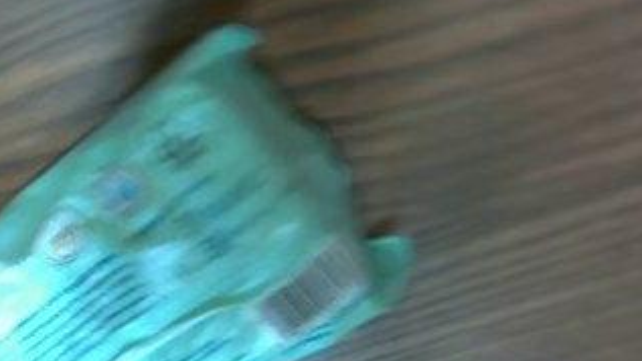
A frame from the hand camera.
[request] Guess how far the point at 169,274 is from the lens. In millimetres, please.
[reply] Approx. 137 millimetres.
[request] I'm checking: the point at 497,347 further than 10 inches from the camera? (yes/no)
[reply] No.
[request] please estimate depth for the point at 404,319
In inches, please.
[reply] Approx. 7.4 inches.
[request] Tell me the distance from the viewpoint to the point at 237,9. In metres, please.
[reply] Approx. 0.150 metres.
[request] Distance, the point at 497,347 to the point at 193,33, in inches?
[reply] Approx. 4.8 inches.
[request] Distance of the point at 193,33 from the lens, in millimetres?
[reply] Approx. 151 millimetres.
